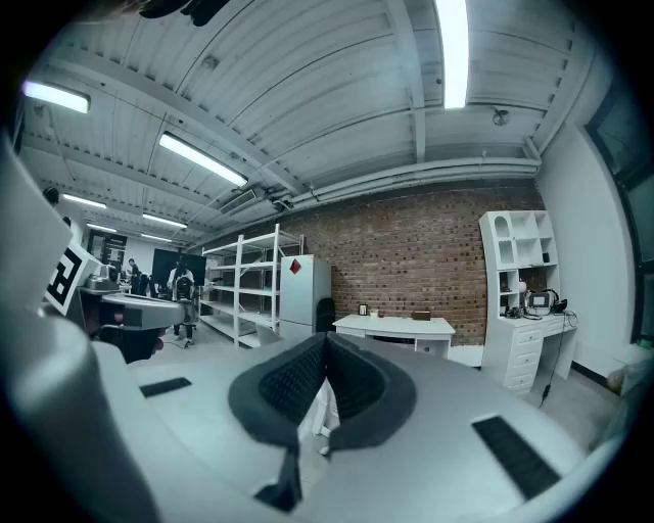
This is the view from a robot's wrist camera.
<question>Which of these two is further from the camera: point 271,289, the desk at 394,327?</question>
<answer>point 271,289</answer>
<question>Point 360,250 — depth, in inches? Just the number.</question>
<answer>84.2</answer>
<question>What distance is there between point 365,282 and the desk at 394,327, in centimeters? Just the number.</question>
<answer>77.4</answer>
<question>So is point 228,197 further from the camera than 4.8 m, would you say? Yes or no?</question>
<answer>No.</answer>
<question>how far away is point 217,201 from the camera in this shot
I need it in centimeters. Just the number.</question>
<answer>286.5</answer>
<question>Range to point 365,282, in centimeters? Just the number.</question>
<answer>204.9</answer>
